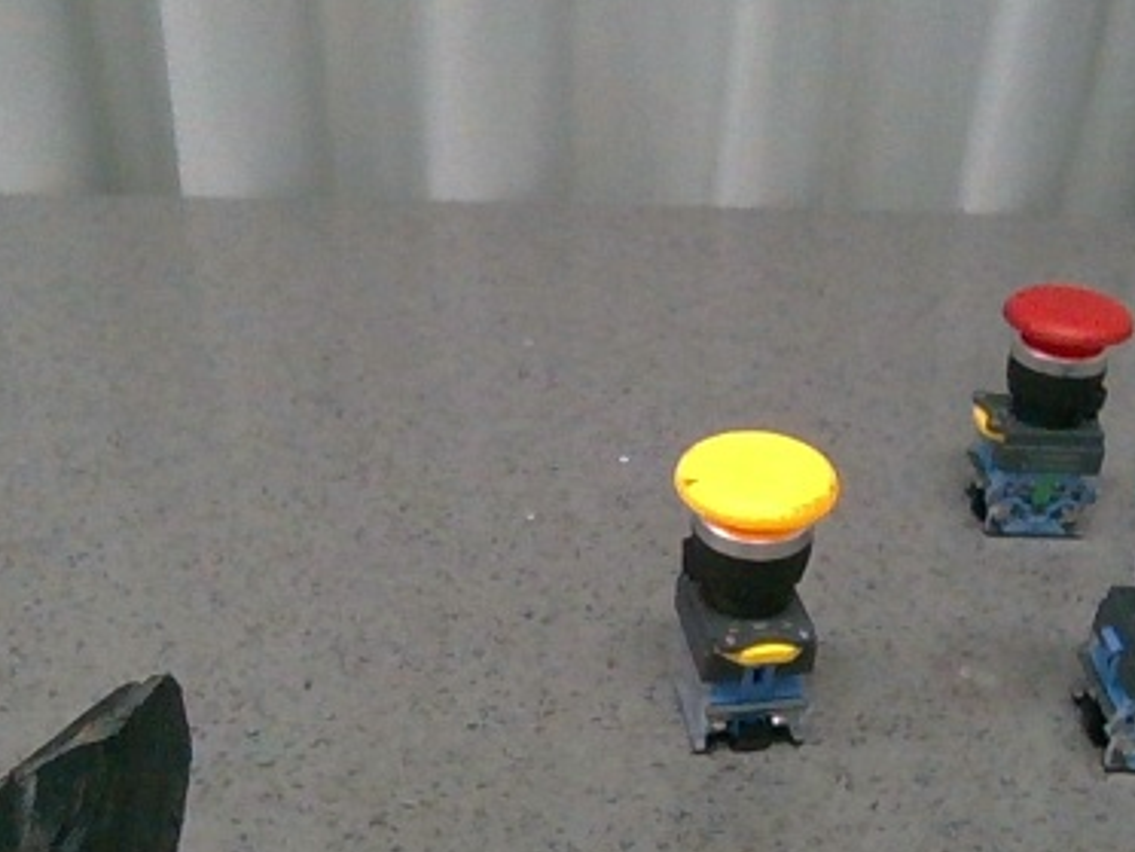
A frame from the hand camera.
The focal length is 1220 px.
Input: How far off is the yellow button at column 752, row 484 from the red-capped button at column 1063, row 322?
Output: 144 millimetres
Input: Determine whether the yellow button at column 752, row 484 is narrower than 66 millimetres. (yes/no)
Output: yes
Input: Estimate how far from the lens the yellow button at column 752, row 484 is.
Output: 287 millimetres
